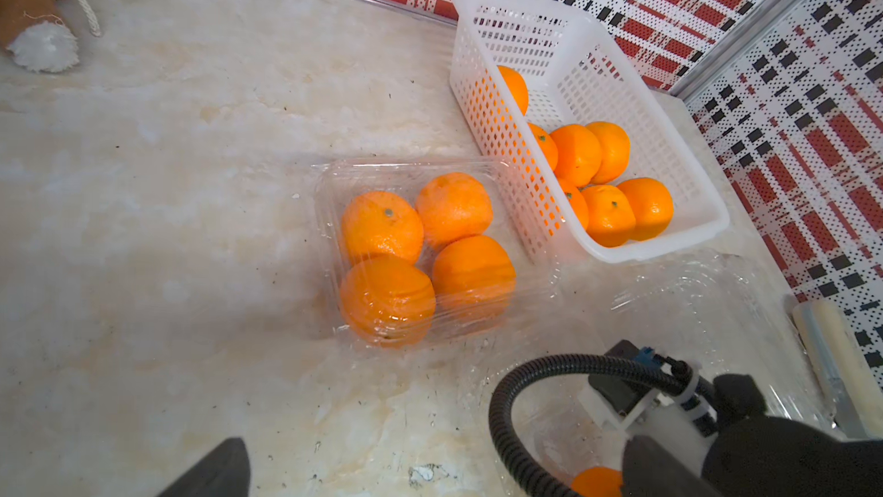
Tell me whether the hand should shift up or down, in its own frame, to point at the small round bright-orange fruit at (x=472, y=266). Down.
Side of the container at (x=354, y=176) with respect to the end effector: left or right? Left.
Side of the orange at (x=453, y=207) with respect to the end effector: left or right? Right.
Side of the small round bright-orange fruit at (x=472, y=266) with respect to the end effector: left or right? Right.
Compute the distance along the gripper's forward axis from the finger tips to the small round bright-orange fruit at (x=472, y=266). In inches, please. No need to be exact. 9 in.
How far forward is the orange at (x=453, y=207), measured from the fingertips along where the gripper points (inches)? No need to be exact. 10 in.
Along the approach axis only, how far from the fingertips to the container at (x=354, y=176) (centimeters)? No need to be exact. 32 cm.
